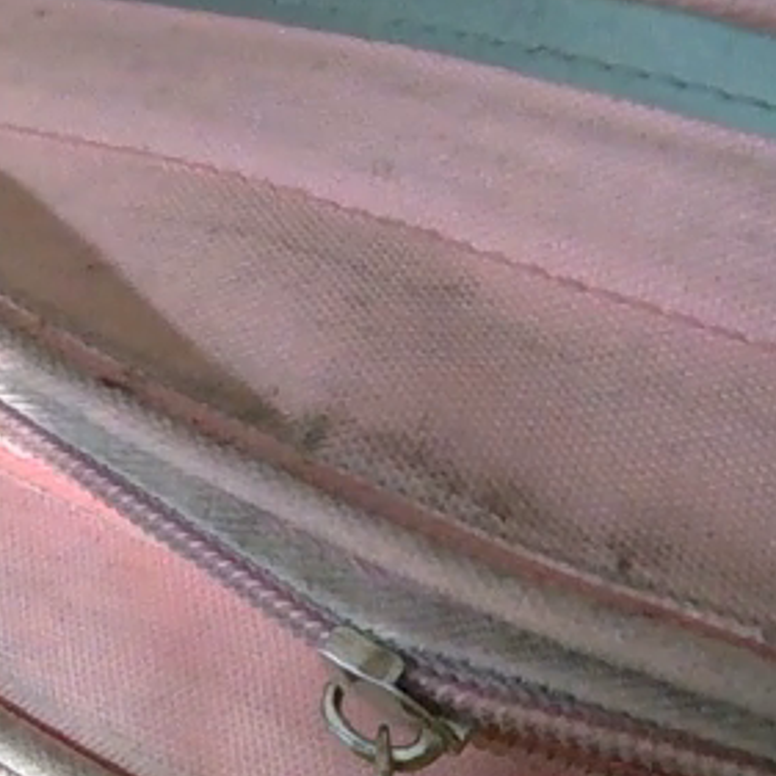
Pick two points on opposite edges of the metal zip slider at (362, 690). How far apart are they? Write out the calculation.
Physical span ≈ 1.3 cm
Edges: (320, 649), (432, 760)
Span in pixels = √((432 - 320)² + (760 - 649)²) = 158 px
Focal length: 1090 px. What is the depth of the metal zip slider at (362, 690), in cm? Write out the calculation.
Depth = focal length · physical span / span in pixels = 1090 · 1.3 / 158 = 9.0 cm
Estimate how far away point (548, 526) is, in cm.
8.5
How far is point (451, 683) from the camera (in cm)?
8.7
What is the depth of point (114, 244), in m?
0.109
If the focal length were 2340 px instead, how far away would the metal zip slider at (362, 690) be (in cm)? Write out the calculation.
Depth = focal length · physical span / span in pixels = 2340 · 1.3 / 158 = 19.3 cm
